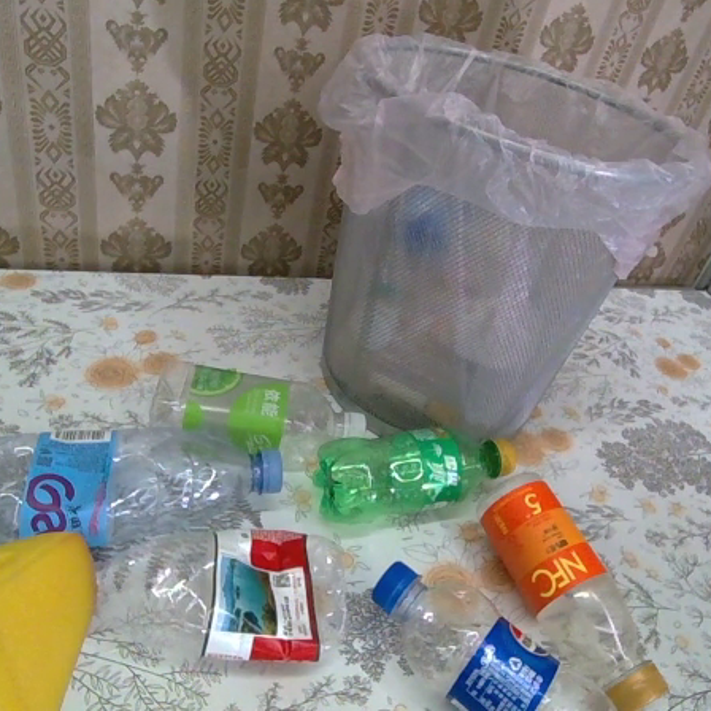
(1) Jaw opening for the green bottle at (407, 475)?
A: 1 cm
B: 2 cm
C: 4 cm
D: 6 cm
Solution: D
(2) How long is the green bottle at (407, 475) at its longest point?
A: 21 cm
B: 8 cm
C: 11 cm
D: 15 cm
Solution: D
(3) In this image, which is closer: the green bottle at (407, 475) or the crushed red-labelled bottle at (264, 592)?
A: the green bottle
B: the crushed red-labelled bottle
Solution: B
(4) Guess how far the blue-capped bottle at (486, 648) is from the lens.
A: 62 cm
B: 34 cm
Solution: B
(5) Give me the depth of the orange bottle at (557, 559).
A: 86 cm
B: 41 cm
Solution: B
